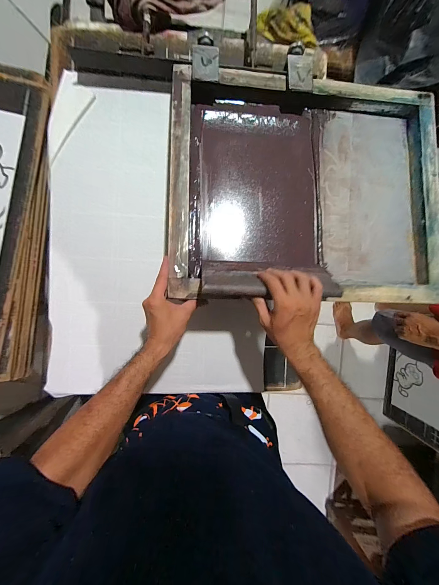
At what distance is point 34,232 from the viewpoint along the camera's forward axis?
2.176 ft

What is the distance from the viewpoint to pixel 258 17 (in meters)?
0.600

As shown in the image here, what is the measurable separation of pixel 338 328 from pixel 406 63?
118.6 centimetres

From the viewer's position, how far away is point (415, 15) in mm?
890

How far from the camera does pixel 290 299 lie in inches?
15.61

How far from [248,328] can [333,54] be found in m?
1.344

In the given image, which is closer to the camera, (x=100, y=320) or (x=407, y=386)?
(x=100, y=320)

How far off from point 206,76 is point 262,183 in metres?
0.226

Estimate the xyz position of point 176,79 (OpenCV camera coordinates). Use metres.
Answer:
(-0.085, -0.421, 0.489)

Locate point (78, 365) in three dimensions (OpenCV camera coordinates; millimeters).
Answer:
(-319, 167, 563)

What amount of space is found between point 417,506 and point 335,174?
57.0cm

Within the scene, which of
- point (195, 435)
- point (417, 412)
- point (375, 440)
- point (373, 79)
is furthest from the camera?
point (417, 412)

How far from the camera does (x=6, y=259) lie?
640mm

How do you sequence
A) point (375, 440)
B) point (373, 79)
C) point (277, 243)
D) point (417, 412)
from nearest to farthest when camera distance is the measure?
point (375, 440)
point (277, 243)
point (373, 79)
point (417, 412)

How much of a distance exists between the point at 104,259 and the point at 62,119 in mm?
310

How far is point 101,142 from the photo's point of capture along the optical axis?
1.771ft

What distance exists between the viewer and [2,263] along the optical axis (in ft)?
2.095

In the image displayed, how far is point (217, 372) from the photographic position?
592 mm

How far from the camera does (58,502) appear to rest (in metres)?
0.344

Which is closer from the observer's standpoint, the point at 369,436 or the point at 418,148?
the point at 369,436

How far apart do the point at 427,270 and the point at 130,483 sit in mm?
686

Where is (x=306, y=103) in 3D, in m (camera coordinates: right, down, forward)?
(0.190, -0.413, 0.540)

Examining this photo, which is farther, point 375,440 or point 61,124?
point 61,124
